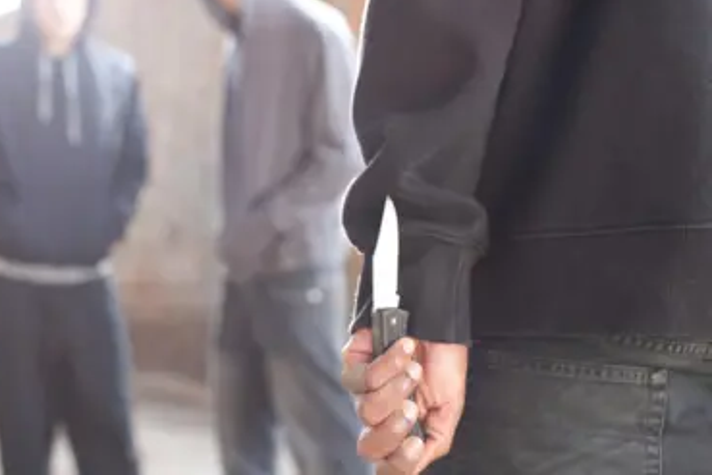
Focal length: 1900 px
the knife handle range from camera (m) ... 1.6
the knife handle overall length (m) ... 0.1
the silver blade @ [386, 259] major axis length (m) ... 0.1
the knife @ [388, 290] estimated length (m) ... 0.2
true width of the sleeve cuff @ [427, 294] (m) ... 0.1
